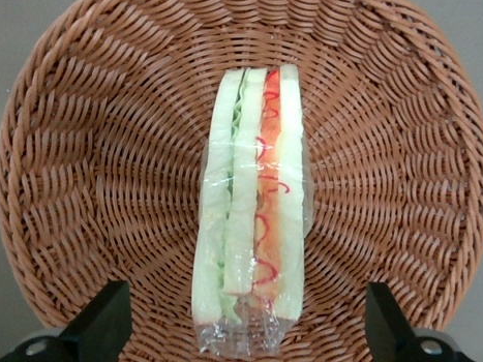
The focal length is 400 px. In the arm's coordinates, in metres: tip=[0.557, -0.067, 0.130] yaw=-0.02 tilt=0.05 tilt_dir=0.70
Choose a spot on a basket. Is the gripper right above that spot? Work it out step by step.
Basket: at (92, 133)
Spot straight below the gripper: (251, 281)
Offset right in the picture: about -0.108 m
Offset up in the picture: about 0.058 m
Picture right, in the arm's axes = (cos(yaw), sin(yaw)) = (cos(-0.02), sin(-0.02)) = (1.000, -0.020)
Picture up, in the arm's axes = (-sin(yaw), cos(yaw)) = (0.020, 1.000)
Move = offset right * picture right + offset up * picture up = -0.108 * (1.000, -0.020) + 0.058 * (0.020, 1.000) = (-0.107, 0.060) m
New position = tip + move = (0.557, -0.067) + (-0.107, 0.060) = (0.450, -0.007) m
Distance to move = sqrt((-0.107)^2 + 0.060^2) = 0.123 m
Lined up (within 0.02 m)? 0.123 >= 0.02, so no
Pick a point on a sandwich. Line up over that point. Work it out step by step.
Sandwich: at (253, 201)
Spot straight below the gripper: (251, 281)
Offset right in the picture: about 0.001 m
Offset up in the picture: about 0.029 m
Picture right, in the arm's axes = (cos(yaw), sin(yaw)) = (cos(-0.02), sin(-0.02)) = (1.000, -0.020)
Picture up, in the arm's axes = (-sin(yaw), cos(yaw)) = (0.020, 1.000)
Move = offset right * picture right + offset up * picture up = 0.001 * (1.000, -0.020) + 0.029 * (0.020, 1.000) = (0.002, 0.029) m
New position = tip + move = (0.557, -0.067) + (0.002, 0.029) = (0.559, -0.038) m
Distance to move = sqrt(0.002^2 + 0.029^2) = 0.029 m
Lined up to begin with (within 0.02 m)? 0.029 >= 0.02, so no
